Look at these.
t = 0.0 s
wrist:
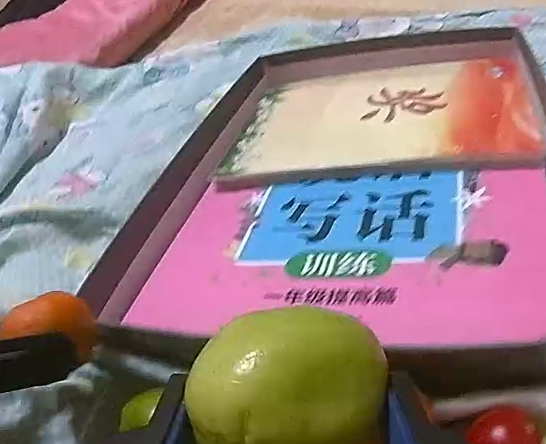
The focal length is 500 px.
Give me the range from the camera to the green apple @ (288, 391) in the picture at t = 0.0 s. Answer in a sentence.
In camera coordinates, the green apple @ (288, 391) in the picture at t = 0.0 s has a depth of 9.5cm.
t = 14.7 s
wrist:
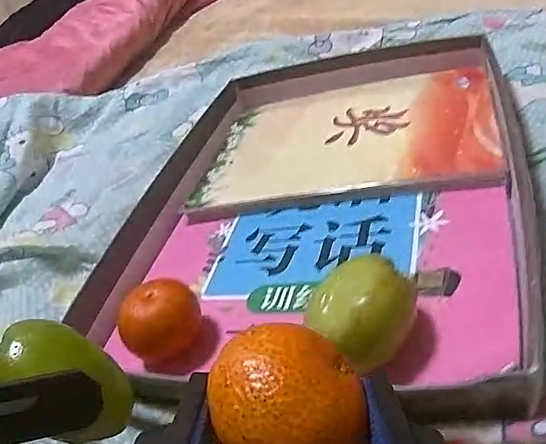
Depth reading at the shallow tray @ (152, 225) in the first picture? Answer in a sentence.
By my estimate, the shallow tray @ (152, 225) in the first picture is 28.6cm from the camera.
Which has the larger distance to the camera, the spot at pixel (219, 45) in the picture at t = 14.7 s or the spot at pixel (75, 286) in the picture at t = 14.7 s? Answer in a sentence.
When the spot at pixel (219, 45) in the picture at t = 14.7 s and the spot at pixel (75, 286) in the picture at t = 14.7 s are compared by camera distance, the farther is the spot at pixel (219, 45) in the picture at t = 14.7 s.
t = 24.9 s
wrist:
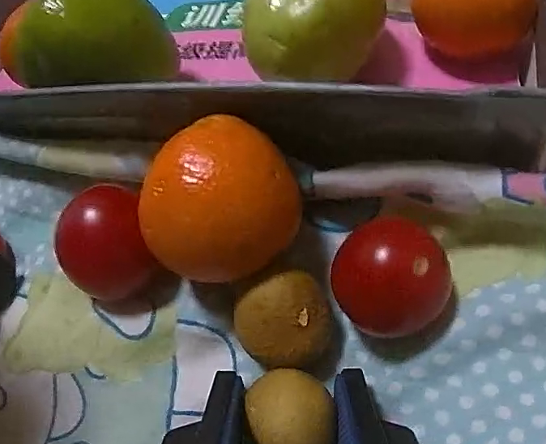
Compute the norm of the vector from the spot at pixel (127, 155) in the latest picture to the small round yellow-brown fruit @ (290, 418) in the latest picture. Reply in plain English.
Straight-line distance, the spot at pixel (127, 155) in the latest picture to the small round yellow-brown fruit @ (290, 418) in the latest picture: 8.9cm.
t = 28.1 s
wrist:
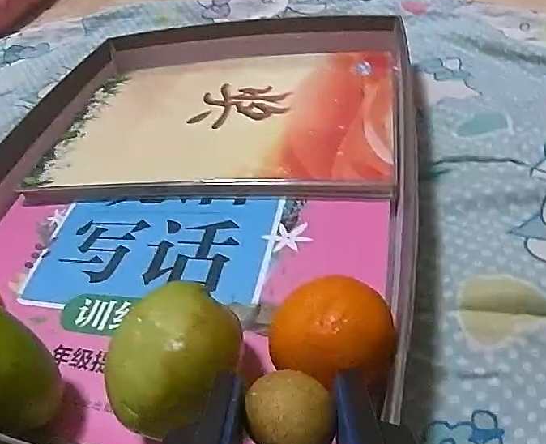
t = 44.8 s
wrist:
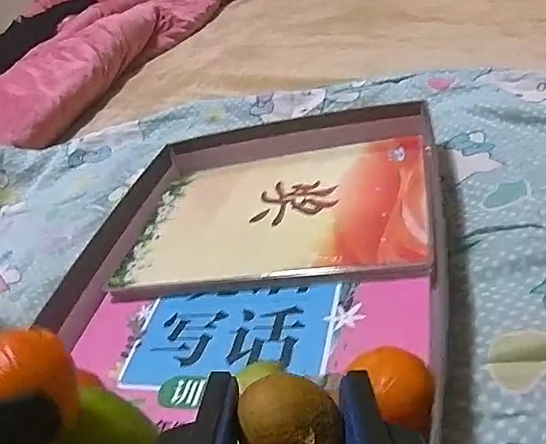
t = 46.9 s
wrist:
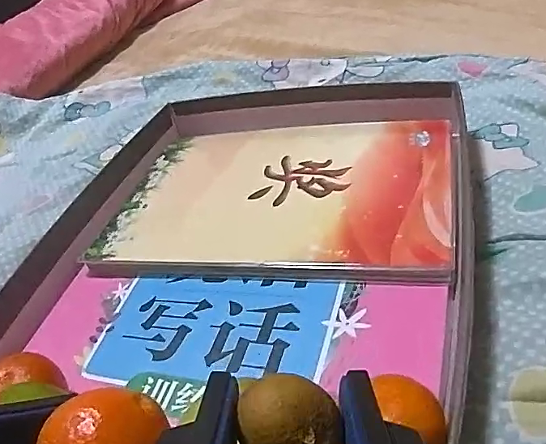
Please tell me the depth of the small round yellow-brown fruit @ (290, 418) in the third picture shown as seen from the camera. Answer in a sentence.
The scene depth at the small round yellow-brown fruit @ (290, 418) in the third picture shown is 10.0cm.
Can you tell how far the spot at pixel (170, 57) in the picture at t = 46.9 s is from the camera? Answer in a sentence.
The scene depth at the spot at pixel (170, 57) in the picture at t = 46.9 s is 60.8cm.
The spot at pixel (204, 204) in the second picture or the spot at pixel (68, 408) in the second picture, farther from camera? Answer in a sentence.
Comparing the spot at pixel (68, 408) in the second picture and the spot at pixel (204, 204) in the second picture, the more distant object is the spot at pixel (204, 204) in the second picture.
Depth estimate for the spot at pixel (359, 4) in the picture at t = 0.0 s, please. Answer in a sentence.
The distance between the camera and the spot at pixel (359, 4) in the picture at t = 0.0 s comes out to 58.2cm.
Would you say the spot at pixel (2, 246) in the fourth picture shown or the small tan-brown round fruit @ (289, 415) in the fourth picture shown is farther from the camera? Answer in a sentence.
In terms of distance to the camera, between the spot at pixel (2, 246) in the fourth picture shown and the small tan-brown round fruit @ (289, 415) in the fourth picture shown the larger belongs to the spot at pixel (2, 246) in the fourth picture shown.
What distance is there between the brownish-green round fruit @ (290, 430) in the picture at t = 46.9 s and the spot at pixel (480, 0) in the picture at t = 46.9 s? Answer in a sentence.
The 3D distance between the brownish-green round fruit @ (290, 430) in the picture at t = 46.9 s and the spot at pixel (480, 0) in the picture at t = 46.9 s comes to 67.8cm.
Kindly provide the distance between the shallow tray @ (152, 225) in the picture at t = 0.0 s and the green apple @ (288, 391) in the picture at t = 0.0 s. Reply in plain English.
Straight-line distance, the shallow tray @ (152, 225) in the picture at t = 0.0 s to the green apple @ (288, 391) in the picture at t = 0.0 s: 20.7cm.
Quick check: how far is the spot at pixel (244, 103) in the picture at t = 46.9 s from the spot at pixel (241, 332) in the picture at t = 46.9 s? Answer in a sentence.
The vector from the spot at pixel (244, 103) in the picture at t = 46.9 s to the spot at pixel (241, 332) in the picture at t = 46.9 s has a length of 20.6cm.
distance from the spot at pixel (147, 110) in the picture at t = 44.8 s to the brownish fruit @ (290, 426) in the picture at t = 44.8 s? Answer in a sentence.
The distance separating the spot at pixel (147, 110) in the picture at t = 44.8 s and the brownish fruit @ (290, 426) in the picture at t = 44.8 s is roughly 60.1cm.
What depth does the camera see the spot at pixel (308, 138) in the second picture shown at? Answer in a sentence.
The z-distance from the camera to the spot at pixel (308, 138) in the second picture shown is 34.2cm.
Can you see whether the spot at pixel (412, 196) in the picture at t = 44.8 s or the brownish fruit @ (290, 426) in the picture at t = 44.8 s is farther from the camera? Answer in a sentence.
Of the pair the spot at pixel (412, 196) in the picture at t = 44.8 s and the brownish fruit @ (290, 426) in the picture at t = 44.8 s, the one farther out is the spot at pixel (412, 196) in the picture at t = 44.8 s.
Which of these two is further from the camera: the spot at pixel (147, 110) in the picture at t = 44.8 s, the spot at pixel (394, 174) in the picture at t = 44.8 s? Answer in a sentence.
Given the spot at pixel (147, 110) in the picture at t = 44.8 s and the spot at pixel (394, 174) in the picture at t = 44.8 s, the farther one from the lens is the spot at pixel (147, 110) in the picture at t = 44.8 s.
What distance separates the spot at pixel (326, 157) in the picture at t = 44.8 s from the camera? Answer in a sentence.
The range from the camera to the spot at pixel (326, 157) in the picture at t = 44.8 s is 36.6cm.
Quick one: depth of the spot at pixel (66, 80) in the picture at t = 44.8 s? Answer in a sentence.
The estimated depth of the spot at pixel (66, 80) in the picture at t = 44.8 s from the camera is 71.1cm.
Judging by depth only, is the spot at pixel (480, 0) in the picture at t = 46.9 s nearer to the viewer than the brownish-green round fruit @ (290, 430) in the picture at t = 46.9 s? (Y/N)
N
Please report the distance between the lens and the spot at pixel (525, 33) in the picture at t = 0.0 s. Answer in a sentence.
The spot at pixel (525, 33) in the picture at t = 0.0 s lies at roughly 38.7cm from the camera.
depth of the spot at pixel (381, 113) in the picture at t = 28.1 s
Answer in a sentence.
The distance from the camera to the spot at pixel (381, 113) in the picture at t = 28.1 s is 25.3cm.
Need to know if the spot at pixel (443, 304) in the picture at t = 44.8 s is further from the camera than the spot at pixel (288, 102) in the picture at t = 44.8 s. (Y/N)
N
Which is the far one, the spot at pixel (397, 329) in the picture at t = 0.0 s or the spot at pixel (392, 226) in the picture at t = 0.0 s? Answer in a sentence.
Between the spot at pixel (397, 329) in the picture at t = 0.0 s and the spot at pixel (392, 226) in the picture at t = 0.0 s, the one lying at greater depth is the spot at pixel (392, 226) in the picture at t = 0.0 s.
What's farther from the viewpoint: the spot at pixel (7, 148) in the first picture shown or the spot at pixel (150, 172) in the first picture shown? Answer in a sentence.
Checking the spot at pixel (7, 148) in the first picture shown against the spot at pixel (150, 172) in the first picture shown, the farther from the camera turns out to be the spot at pixel (7, 148) in the first picture shown.
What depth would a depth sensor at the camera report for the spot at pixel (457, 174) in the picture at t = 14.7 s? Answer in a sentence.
The distance between the camera and the spot at pixel (457, 174) in the picture at t = 14.7 s comes out to 25.7cm.
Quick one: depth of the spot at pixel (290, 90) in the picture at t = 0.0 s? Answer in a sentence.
The z-distance from the camera to the spot at pixel (290, 90) in the picture at t = 0.0 s is 39.6cm.
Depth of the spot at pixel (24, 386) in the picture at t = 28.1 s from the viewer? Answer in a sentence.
Measured from the camera, the spot at pixel (24, 386) in the picture at t = 28.1 s is 13.7cm away.
